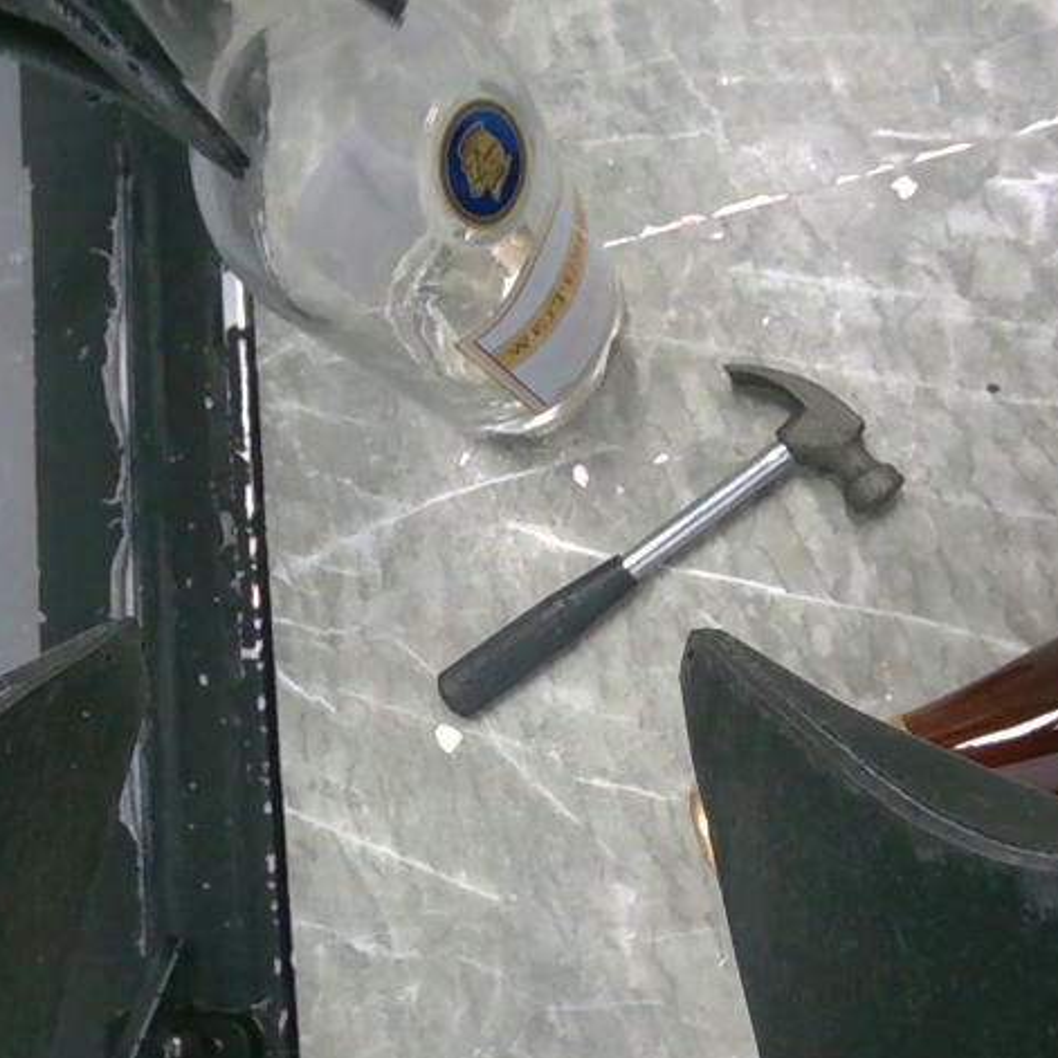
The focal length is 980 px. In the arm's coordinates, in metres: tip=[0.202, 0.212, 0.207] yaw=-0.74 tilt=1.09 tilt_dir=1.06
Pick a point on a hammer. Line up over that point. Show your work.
Hammer: at (821, 434)
Going straight down, the gripper lands at: (663, 681)
Error right in the picture ~ 0.055 m
Error up in the picture ~ 0.076 m
Picture right, in the arm's axes = (cos(yaw), sin(yaw)) = (cos(-0.74), sin(-0.74)) = (0.738, -0.674)
Picture up, in the arm's axes = (-sin(yaw), cos(yaw)) = (0.674, 0.738)
Move = error right * picture right + error up * picture up = 0.055 * (0.738, -0.674) + 0.076 * (0.674, 0.738) = (0.092, 0.019) m
Goal = tip + move = (0.202, 0.212) + (0.092, 0.019) = (0.294, 0.231) m
Length of the move = sqrt(0.092**2 + 0.019**2) = 0.094 m
Already lined up (within 0.02 m)? 0.094 >= 0.02, so no
